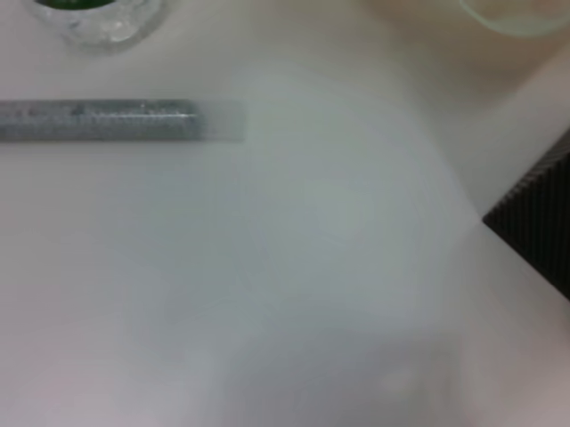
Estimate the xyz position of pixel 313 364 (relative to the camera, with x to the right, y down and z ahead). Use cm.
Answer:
(0.8, 5.4, 19.5)

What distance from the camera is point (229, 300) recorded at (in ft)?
0.65

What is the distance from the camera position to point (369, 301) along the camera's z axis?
0.20 meters

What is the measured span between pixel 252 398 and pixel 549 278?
0.12 metres

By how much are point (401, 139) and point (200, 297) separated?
0.334 ft

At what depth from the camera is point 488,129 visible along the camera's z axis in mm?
223

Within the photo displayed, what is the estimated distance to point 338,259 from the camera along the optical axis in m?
0.20

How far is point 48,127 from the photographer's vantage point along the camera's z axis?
0.681 ft

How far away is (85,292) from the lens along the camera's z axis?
0.20m

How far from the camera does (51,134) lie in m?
0.21

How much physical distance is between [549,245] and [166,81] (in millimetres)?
159

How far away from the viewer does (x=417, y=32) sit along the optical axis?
0.23 metres

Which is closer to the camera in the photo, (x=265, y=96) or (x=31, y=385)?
(x=31, y=385)

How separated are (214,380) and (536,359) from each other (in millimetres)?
117

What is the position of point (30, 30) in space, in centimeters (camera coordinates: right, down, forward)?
(-10.8, -7.7, 22.7)

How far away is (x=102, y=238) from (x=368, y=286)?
0.10 m

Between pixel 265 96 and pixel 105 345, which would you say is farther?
pixel 265 96

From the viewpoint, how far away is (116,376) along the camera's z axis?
7.51 inches

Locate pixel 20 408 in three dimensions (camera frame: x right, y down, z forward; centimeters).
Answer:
(-9.3, 6.7, 18.6)

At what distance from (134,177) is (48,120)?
0.04m
